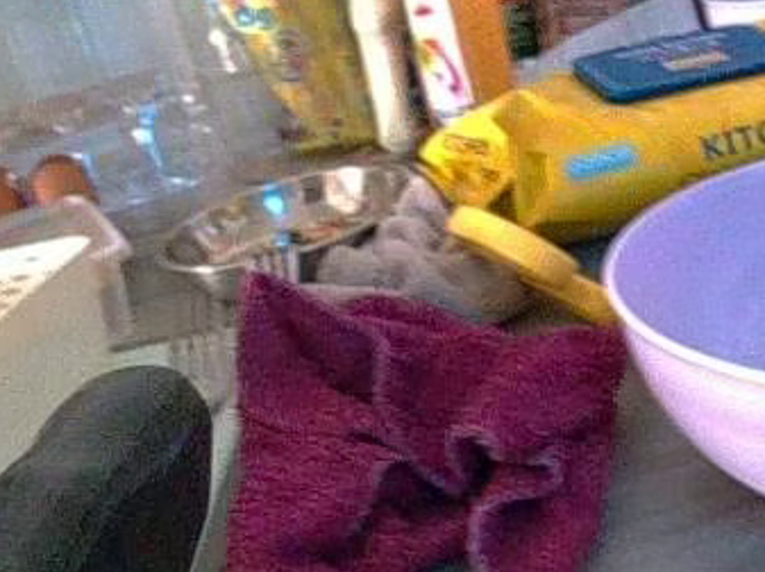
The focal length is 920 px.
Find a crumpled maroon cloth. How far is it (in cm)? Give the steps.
Pixel: (412, 448)
Edges: (239, 449), (605, 505)
Size in pixels = √((605 − 239)² + (505 − 449)²) = 370 px
Actual size ≈ 10.0 cm
Depth = focal length × actual size / size in pixels = 920 × 10.0 / 370 = 24.9 cm
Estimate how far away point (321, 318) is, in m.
0.265
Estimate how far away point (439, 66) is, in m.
0.502
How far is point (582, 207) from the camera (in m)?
0.357
